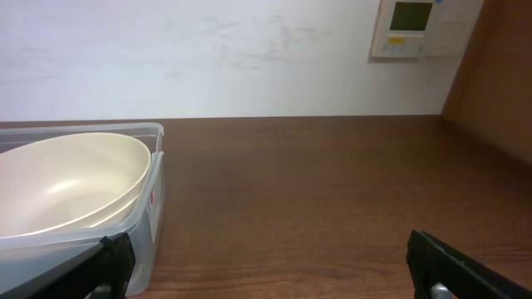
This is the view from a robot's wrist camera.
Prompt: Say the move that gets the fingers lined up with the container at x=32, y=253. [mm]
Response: Left: 159 millimeters and down: 70 millimeters

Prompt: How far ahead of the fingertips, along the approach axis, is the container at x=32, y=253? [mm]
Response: About 63 millimeters

